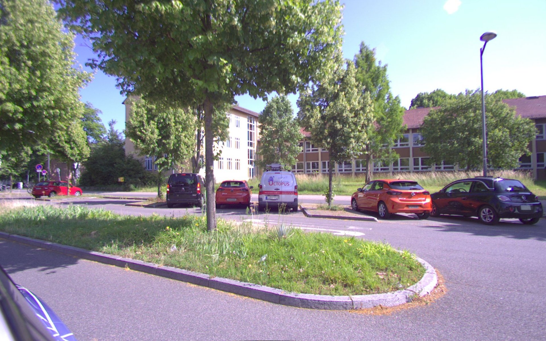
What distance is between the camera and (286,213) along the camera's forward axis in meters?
12.1

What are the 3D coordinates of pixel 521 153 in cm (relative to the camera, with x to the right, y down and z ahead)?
(2191, -138, 2464)

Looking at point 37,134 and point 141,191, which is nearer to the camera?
point 37,134

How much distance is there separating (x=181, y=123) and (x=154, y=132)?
1.76 metres

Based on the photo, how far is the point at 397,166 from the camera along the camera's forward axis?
1963 inches

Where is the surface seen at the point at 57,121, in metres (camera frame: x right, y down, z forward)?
(-8.22, -1.81, 11.04)

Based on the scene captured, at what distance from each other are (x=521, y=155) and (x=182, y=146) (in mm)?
27997

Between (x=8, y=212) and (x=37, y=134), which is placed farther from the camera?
(x=37, y=134)

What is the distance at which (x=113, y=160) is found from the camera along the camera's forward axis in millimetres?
34935

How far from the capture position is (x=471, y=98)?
1055 inches

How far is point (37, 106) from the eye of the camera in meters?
10.1

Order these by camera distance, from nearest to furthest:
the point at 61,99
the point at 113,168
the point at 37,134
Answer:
the point at 61,99
the point at 37,134
the point at 113,168

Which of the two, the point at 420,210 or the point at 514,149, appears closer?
the point at 420,210

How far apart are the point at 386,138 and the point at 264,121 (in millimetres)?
17544

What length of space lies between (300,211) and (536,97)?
55.7 metres

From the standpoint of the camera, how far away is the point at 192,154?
1807cm

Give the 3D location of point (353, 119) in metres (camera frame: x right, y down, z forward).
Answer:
(3.34, -1.94, 11.24)

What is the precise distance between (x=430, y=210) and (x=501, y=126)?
20.7 meters

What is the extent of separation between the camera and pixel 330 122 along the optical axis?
36.2 ft

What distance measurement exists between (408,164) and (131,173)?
43.3 meters

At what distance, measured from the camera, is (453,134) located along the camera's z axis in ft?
87.5

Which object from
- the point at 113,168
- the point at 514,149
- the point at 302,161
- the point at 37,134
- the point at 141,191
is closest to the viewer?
the point at 37,134

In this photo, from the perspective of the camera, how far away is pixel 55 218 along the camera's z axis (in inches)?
328
